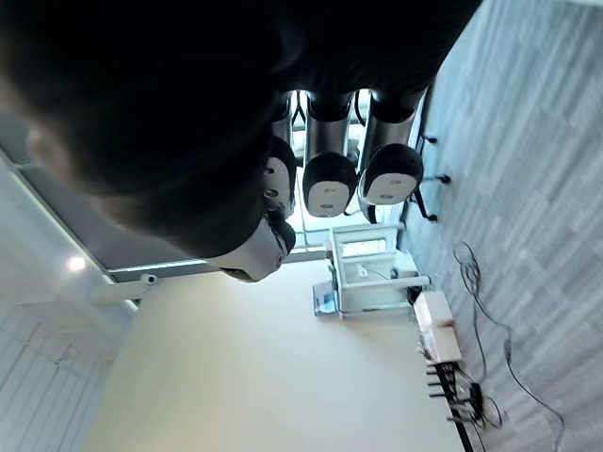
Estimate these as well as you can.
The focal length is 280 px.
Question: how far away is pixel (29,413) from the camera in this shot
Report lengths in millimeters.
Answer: 2271 millimeters

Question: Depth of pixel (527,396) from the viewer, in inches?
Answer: 51.3 inches

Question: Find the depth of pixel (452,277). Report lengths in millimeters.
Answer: 1904 millimeters

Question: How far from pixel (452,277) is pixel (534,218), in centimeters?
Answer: 82.2 centimeters

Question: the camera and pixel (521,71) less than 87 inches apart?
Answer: Yes

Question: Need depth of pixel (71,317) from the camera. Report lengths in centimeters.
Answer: 268.7 centimeters

